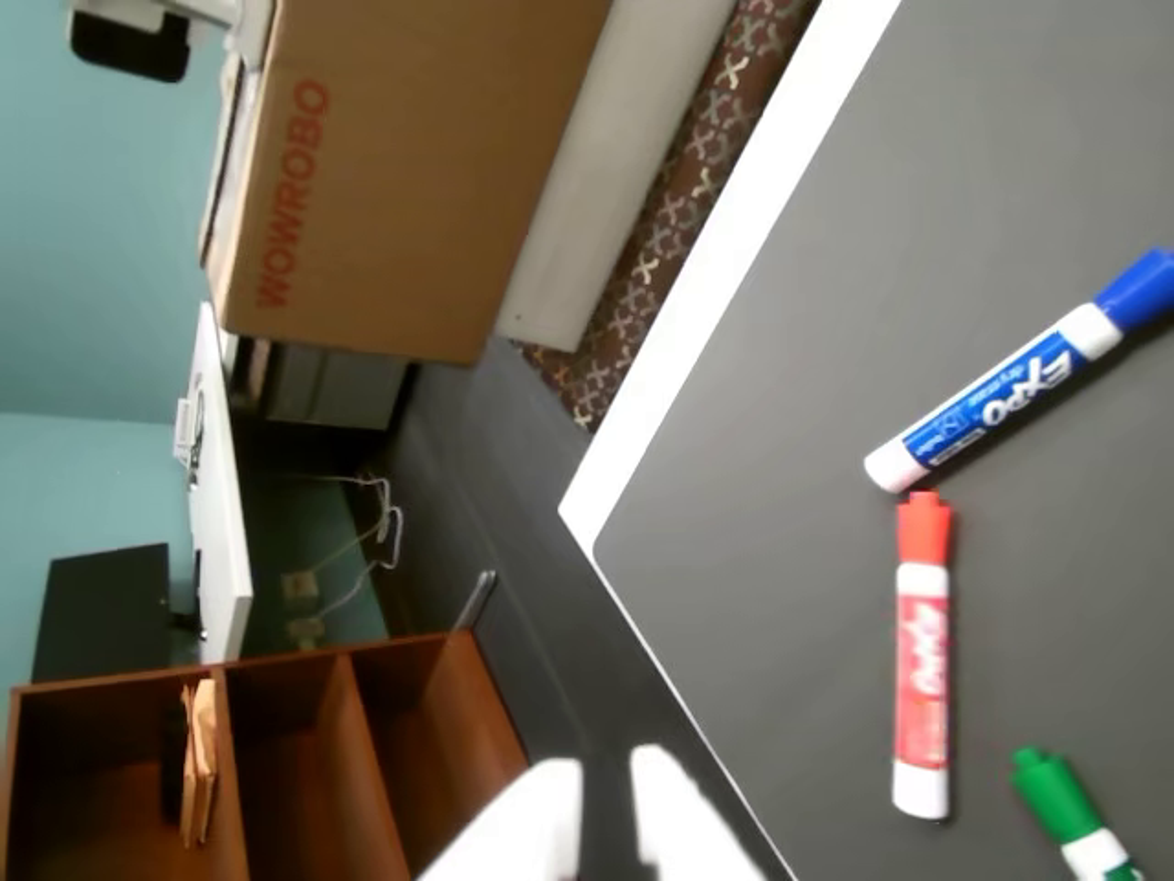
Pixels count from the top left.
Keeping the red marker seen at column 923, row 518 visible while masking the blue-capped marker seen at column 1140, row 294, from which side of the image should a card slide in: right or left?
Right

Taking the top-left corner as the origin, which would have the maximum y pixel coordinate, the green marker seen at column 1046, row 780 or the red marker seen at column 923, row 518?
The green marker

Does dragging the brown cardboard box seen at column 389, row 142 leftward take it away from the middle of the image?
Yes

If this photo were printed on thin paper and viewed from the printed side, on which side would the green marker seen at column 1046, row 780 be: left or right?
Right

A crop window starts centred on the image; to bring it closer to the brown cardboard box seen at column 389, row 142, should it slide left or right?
Left

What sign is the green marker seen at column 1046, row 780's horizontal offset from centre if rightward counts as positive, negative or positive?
Positive

